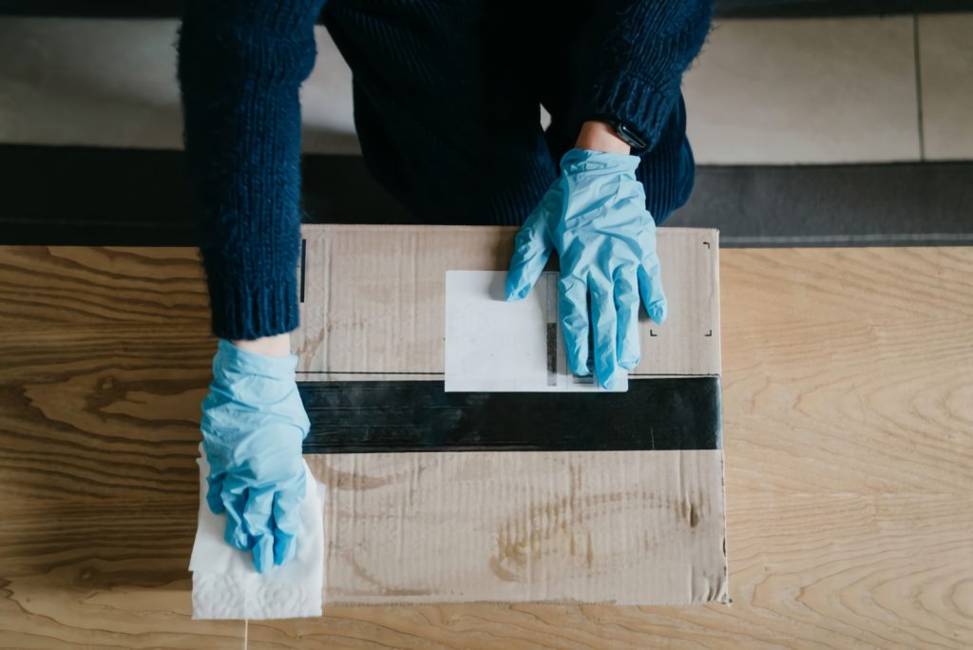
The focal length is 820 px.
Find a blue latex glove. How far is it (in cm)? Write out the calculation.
Location: (595, 259)
Opposite edges: (582, 151), (608, 389)
Apparent span = √((608 − 582)² + (389 − 151)²) = 239 px
True span ≈ 21.1 cm
Distance = focal length × true span ÷ apparent span = 820 × 21.1 ÷ 239 = 72.4 cm
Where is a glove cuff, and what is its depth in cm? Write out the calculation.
Location: (251, 363)
Opposite edges: (213, 358), (295, 369)
Apparent span = √((295 − 213)² + (369 − 358)²) = 83 px
True span ≈ 7.0 cm
Distance = focal length × true span ÷ apparent span = 820 × 7.0 ÷ 83 = 69.2 cm
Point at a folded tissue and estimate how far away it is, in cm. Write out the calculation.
Location: (239, 574)
Opposite edges: (193, 578), (323, 555)
Apparent span = √((323 − 193)² + (578 − 555)²) = 132 px
True span ≈ 11.1 cm
Distance = focal length × true span ÷ apparent span = 820 × 11.1 ÷ 132 = 69.0 cm
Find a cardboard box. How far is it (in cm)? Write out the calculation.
Location: (485, 479)
Opposite edges: (292, 348), (724, 528)
Apparent span = √((724 − 292)² + (528 − 348)²) = 468 px
True span ≈ 40.9 cm
Distance = focal length × true span ÷ apparent span = 820 × 40.9 ÷ 468 = 71.7 cm
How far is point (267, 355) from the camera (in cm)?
68.5
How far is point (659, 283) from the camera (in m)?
0.72
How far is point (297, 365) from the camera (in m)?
0.72
